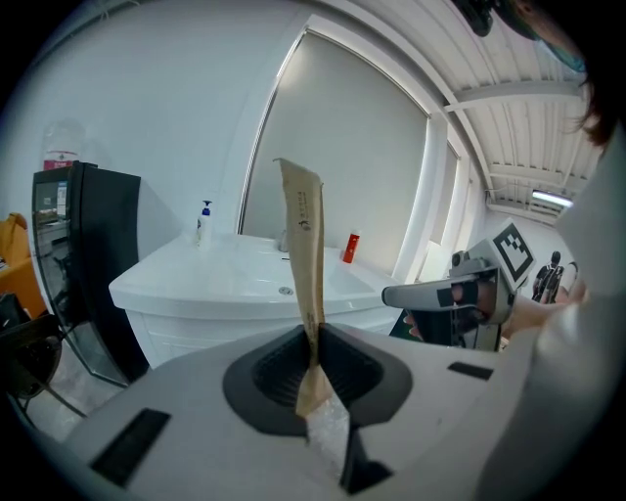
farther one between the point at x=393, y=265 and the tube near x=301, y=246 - the point at x=393, y=265
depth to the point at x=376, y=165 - 1.06 m
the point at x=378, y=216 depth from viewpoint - 1.21 m
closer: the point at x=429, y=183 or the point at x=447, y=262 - the point at x=429, y=183
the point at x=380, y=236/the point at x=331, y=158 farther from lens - the point at x=380, y=236
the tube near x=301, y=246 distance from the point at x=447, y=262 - 2.51 m
